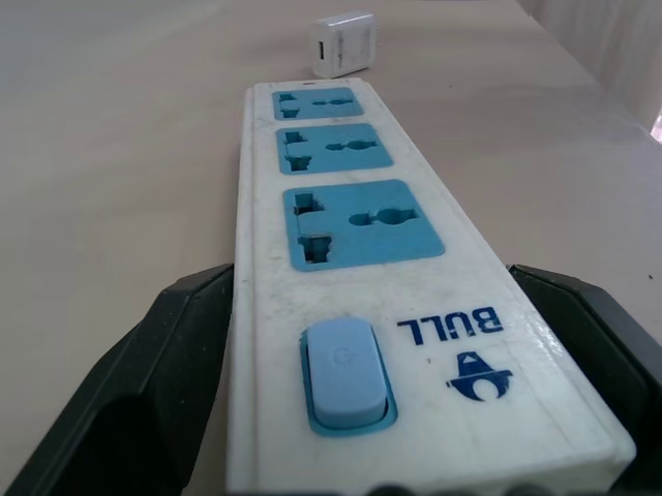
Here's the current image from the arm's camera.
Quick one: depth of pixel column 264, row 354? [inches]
About 2.8 in
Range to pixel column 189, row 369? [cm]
About 7.1 cm
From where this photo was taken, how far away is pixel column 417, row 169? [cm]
About 12.0 cm
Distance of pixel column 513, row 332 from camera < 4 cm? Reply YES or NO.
NO
